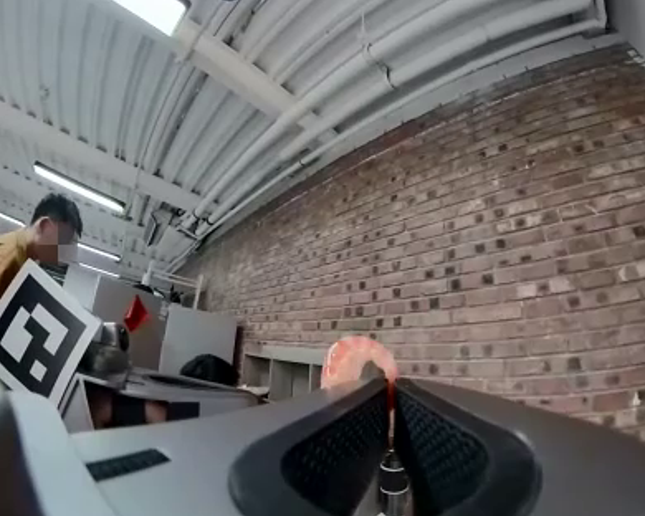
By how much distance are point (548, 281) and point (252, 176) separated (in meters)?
1.929

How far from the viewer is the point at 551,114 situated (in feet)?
2.026

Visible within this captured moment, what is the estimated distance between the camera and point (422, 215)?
95.9 cm

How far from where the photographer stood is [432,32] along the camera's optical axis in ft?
2.636

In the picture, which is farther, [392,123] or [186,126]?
[186,126]

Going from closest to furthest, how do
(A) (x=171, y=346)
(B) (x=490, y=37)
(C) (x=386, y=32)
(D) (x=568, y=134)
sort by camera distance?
(D) (x=568, y=134) → (B) (x=490, y=37) → (C) (x=386, y=32) → (A) (x=171, y=346)

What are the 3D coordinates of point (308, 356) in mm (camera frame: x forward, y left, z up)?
(1013, 68, -404)

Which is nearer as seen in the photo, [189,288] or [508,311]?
[508,311]

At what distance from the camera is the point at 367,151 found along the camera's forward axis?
54.39 inches

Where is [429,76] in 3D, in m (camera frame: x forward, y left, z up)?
(0.940, -0.451, 0.860)

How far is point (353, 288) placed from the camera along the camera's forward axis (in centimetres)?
113.1

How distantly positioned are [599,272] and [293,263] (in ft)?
4.858

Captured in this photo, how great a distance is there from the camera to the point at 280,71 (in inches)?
54.71

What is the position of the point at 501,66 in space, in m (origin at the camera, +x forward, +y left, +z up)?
(0.800, -0.784, 0.930)

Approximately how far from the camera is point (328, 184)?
5.140 ft

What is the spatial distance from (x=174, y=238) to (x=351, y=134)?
2.946m

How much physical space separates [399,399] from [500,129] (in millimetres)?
1130

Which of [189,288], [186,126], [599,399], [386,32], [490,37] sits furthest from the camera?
[189,288]

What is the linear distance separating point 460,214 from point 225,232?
258.7 cm

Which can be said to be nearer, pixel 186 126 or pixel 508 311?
pixel 508 311

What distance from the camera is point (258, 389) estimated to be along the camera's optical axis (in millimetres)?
1250

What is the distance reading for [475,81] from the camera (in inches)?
35.98

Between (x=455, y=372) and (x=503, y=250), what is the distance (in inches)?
17.20
